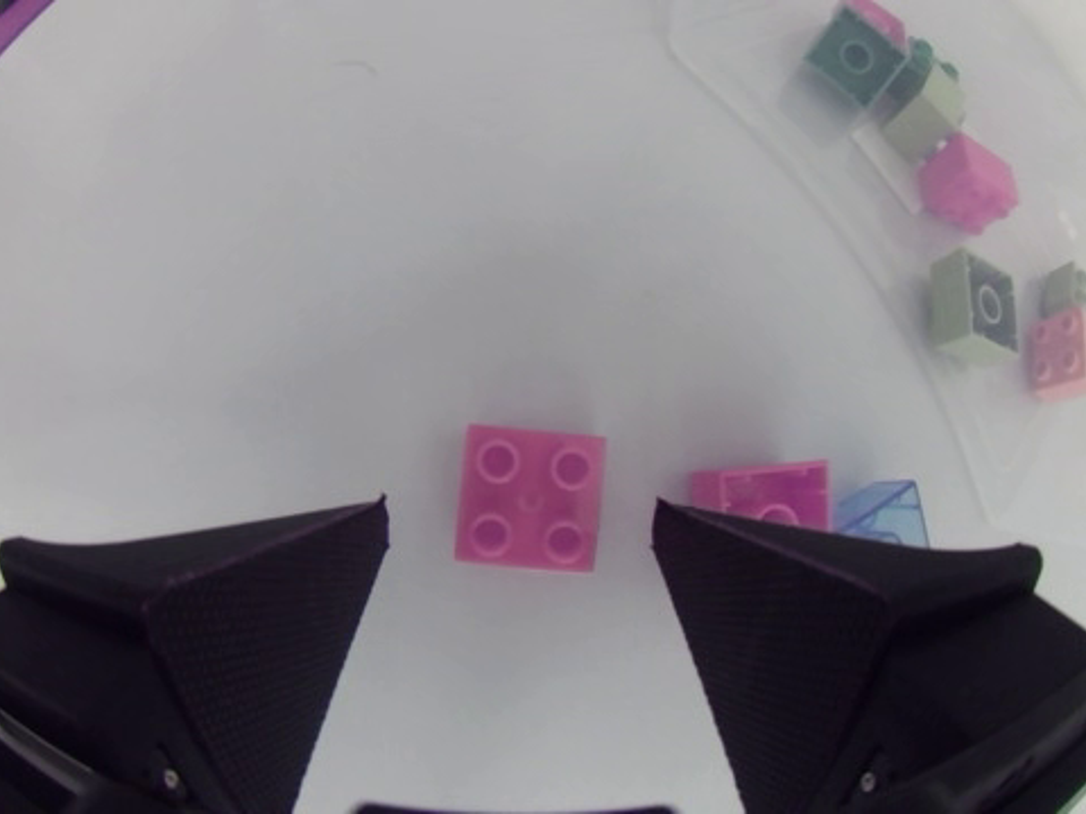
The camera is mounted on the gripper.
Query: How wide is the four-stud pink brick at (x=532, y=498), so I know how far to open the claw? Roughly is fine.
Result: I'd put it at 3 centimetres.
Query: How far off is the four-stud pink brick at (x=532, y=498) from whoever took this picture? Roughly is fine.
Result: The camera is 11 centimetres from the four-stud pink brick at (x=532, y=498).
Query: How far is the container at (x=777, y=141) from where the picture was taken? Roughly is fine.
Result: Around 15 centimetres.
